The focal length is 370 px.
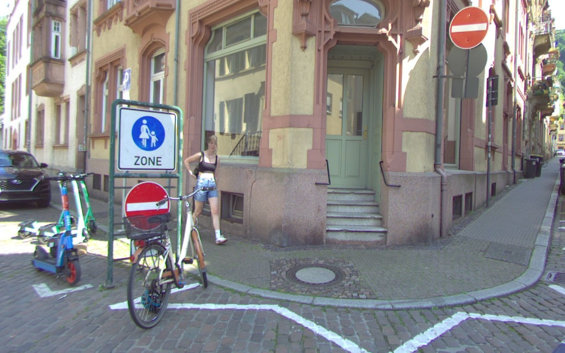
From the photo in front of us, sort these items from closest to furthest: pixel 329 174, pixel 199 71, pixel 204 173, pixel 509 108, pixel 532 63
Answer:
pixel 329 174 → pixel 204 173 → pixel 199 71 → pixel 509 108 → pixel 532 63

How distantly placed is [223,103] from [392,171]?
457 centimetres

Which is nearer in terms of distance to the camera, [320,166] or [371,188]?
[320,166]

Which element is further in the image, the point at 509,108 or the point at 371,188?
the point at 509,108

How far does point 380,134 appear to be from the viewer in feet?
21.4

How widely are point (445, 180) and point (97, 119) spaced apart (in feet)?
36.8

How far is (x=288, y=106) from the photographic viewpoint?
19.4 feet

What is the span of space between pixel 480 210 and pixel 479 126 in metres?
2.14

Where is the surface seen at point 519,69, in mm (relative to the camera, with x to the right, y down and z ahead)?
(9828, -4275, 15503)

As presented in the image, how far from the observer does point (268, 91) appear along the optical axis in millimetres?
6182

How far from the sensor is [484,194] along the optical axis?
31.4 ft

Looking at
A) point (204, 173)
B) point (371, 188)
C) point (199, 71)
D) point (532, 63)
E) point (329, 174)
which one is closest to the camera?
point (329, 174)

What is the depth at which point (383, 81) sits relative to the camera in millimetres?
6321

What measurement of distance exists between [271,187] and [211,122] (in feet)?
10.2

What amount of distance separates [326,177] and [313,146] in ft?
1.69

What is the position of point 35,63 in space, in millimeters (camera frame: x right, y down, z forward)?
(-10741, -4722, 15780)

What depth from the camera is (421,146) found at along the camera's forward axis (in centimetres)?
603

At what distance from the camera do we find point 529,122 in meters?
21.8

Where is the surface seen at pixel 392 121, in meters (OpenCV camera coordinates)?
(1.77, -0.86, 6.03)

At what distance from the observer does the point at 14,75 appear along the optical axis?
26.2 meters

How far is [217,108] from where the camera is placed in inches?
342

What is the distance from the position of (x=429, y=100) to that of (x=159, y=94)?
688cm

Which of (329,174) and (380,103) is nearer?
(329,174)
